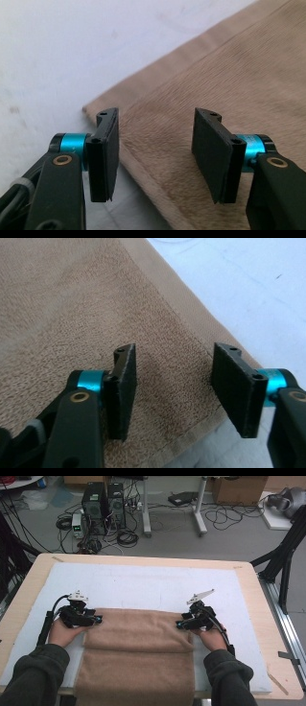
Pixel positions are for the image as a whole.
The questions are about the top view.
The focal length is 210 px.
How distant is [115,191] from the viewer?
0.104m

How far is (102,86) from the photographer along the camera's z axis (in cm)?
12.8

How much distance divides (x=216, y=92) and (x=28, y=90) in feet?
0.373

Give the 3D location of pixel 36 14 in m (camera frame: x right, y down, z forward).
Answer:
(-0.085, -0.073, 0.144)

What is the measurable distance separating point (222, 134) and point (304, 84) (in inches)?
4.30

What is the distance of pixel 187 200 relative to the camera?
8.9cm

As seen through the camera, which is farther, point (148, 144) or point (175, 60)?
point (175, 60)

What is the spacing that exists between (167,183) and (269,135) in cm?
6.3

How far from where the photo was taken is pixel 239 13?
0.184m

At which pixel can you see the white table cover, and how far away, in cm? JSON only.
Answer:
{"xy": [20, 53], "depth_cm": 12.8}

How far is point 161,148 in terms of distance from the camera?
0.099 meters

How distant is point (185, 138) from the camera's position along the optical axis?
0.105 meters

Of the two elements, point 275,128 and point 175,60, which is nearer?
point 275,128

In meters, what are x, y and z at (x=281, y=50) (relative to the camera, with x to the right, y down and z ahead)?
(0.101, -0.051, 0.171)

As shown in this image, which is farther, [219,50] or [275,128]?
[219,50]

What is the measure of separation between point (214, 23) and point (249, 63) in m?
0.046

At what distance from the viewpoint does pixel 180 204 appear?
88 millimetres

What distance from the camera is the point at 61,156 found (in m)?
0.068
